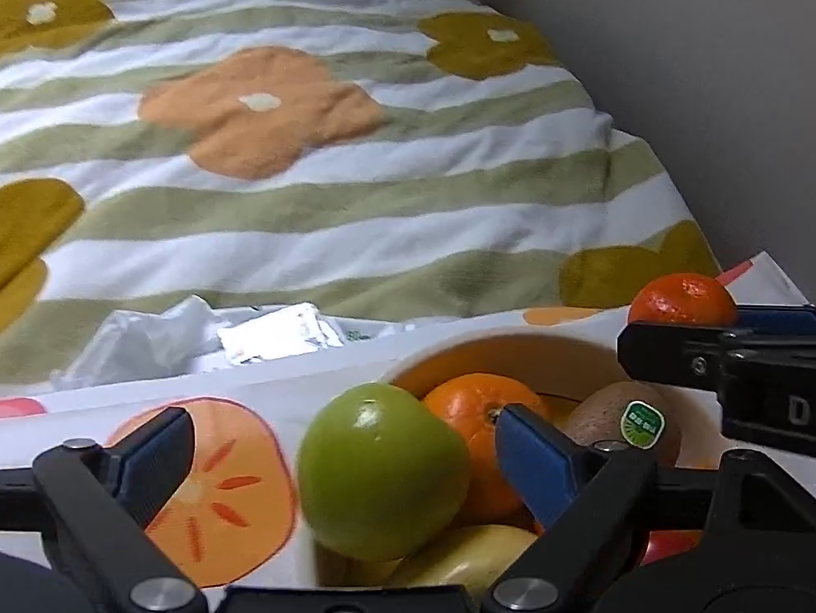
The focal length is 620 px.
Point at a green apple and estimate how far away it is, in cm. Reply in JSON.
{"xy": [380, 470], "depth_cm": 16.9}
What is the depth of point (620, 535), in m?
0.076
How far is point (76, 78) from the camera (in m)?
0.743
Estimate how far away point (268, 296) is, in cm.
54.0
